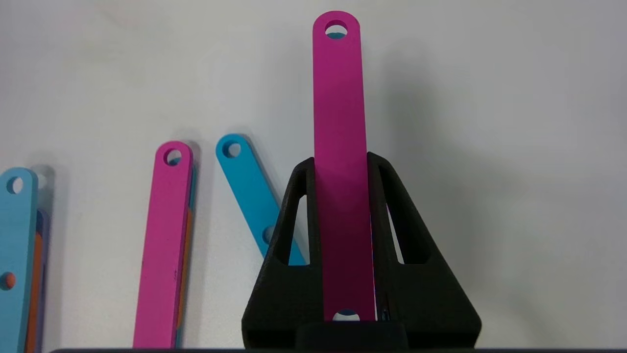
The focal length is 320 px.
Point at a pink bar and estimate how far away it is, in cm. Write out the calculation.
Pixel: (343, 162)
Edges: (315, 167), (367, 164)
Apparent span = sqrt((367 - 315)^2 + (167 - 164)^2) = 52 px
Real span: about 2.0 cm
Depth = focal length * real span / apparent span = 320 * 2.0 / 52 = 12.3 cm
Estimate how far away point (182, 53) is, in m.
0.19
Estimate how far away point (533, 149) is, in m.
0.16
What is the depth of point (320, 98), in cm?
13.0
